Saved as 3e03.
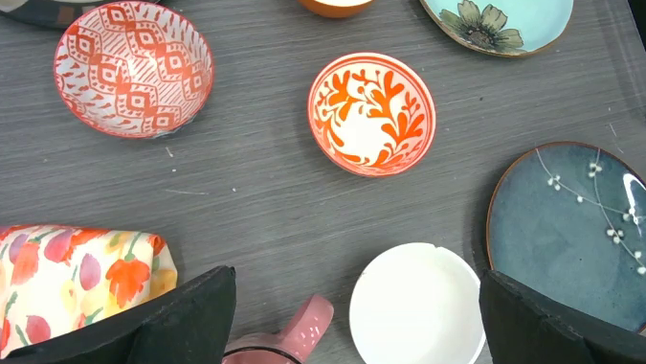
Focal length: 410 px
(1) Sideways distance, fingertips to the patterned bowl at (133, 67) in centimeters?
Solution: 20.1cm left.
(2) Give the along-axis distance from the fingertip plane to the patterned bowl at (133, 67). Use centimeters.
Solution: 25.9cm.
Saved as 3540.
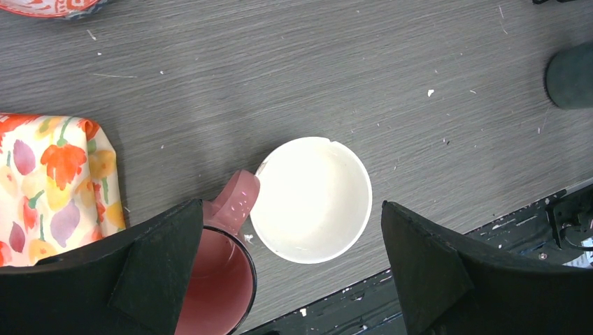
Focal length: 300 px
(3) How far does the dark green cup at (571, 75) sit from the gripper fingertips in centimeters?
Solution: 44.5cm.
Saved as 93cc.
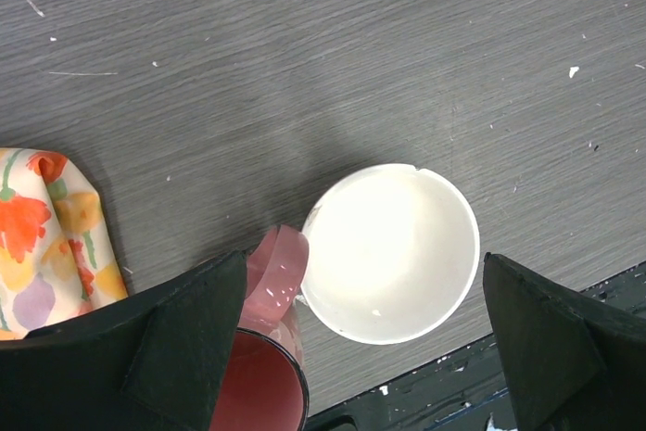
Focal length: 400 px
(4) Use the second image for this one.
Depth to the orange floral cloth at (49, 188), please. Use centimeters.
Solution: 23.1cm.
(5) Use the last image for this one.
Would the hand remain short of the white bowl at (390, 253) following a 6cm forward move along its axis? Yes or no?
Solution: Yes.
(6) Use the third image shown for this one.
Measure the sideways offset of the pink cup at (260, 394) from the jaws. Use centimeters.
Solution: 6.4cm left.
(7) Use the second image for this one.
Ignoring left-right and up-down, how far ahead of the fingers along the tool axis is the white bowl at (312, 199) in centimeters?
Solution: 10.1cm.
